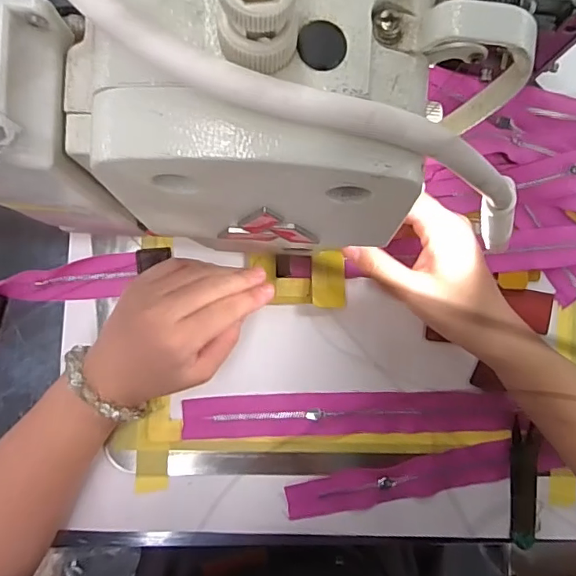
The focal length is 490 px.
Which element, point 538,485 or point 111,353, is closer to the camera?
point 111,353

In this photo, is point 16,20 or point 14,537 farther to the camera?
point 14,537

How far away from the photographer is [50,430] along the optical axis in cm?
32.9

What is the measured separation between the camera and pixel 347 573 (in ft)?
1.667

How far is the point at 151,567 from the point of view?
0.520 meters

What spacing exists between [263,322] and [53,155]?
24.6 centimetres

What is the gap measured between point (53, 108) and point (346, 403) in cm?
29.9

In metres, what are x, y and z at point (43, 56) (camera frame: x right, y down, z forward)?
(-0.068, -0.064, 0.142)

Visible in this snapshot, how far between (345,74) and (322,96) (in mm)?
15

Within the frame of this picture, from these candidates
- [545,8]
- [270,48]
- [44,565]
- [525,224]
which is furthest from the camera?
[44,565]

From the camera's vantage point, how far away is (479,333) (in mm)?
300

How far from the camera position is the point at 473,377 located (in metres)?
0.383

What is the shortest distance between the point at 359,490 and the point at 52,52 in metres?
0.347

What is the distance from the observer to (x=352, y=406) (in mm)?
381

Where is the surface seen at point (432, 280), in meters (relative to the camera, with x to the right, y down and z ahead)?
(0.090, -0.004, 0.298)

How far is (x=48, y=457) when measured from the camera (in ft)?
1.084

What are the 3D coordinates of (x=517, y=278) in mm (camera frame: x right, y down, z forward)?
(184, -7, 380)

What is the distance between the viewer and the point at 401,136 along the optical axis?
0.123 metres

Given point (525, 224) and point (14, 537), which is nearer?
point (14, 537)

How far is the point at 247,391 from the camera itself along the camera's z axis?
38.1cm

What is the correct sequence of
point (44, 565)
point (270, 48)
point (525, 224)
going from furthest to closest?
point (44, 565)
point (525, 224)
point (270, 48)

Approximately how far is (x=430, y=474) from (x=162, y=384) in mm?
225

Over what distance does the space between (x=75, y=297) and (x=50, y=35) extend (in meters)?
0.258
